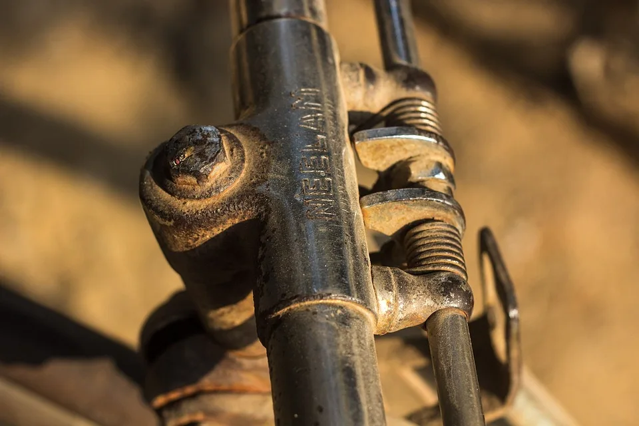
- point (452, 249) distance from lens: 21.5 cm.
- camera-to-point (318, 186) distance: 20.2 cm.
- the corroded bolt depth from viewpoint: 20.0 cm.
